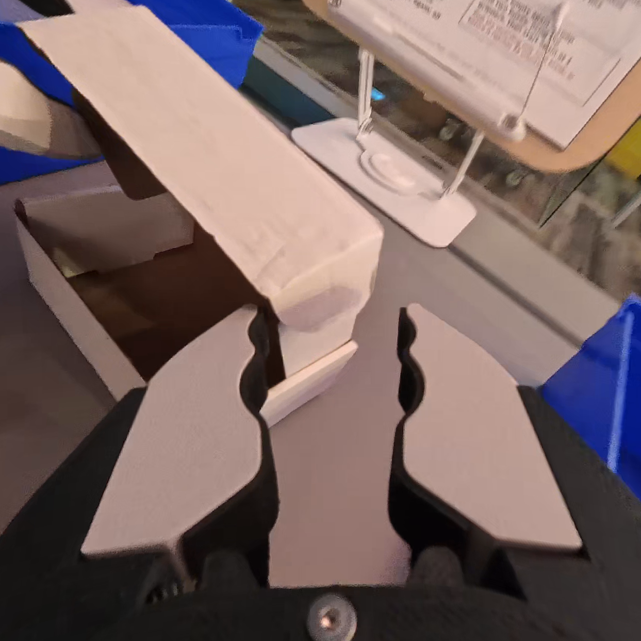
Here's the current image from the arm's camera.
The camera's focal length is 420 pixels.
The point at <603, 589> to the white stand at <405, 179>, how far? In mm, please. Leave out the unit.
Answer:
505
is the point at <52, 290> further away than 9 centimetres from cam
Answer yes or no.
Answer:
yes
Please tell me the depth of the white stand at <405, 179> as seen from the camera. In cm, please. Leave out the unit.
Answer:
50.8
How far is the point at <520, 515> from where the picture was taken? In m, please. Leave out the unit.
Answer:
0.064
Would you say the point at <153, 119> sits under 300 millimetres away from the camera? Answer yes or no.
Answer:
yes
